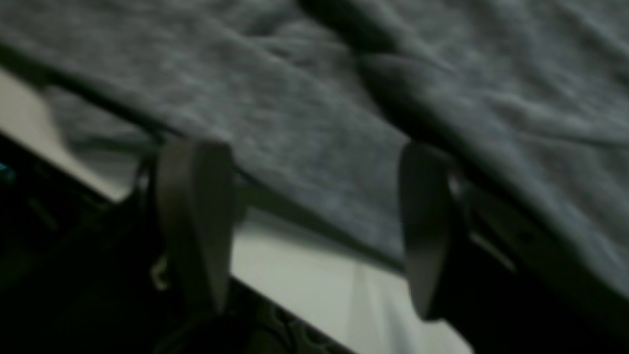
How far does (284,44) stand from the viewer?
0.161 m

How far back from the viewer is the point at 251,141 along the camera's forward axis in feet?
0.516

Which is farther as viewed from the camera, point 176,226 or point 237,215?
point 237,215

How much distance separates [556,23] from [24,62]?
0.663 feet

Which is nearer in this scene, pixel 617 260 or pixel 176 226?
pixel 176 226

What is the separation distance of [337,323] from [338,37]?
0.106 metres

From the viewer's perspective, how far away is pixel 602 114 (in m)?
0.155

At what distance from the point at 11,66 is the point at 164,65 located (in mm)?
61

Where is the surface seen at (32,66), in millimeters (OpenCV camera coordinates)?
(-108, -42, 162)

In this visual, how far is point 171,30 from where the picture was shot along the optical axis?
0.161 m

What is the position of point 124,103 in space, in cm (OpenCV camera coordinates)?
(-6.9, -2.6, 15.3)

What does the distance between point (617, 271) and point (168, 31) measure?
0.187m

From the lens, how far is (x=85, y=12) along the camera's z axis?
163mm

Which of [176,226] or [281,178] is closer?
[176,226]

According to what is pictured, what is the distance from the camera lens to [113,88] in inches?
6.02

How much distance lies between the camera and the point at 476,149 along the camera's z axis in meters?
0.150

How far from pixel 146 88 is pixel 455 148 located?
0.114 m

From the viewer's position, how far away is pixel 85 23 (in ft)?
0.532

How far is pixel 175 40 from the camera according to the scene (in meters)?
0.160

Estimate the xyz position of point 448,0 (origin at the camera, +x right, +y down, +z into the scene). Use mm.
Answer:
(50, -66, 161)

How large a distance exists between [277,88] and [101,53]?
6.6cm
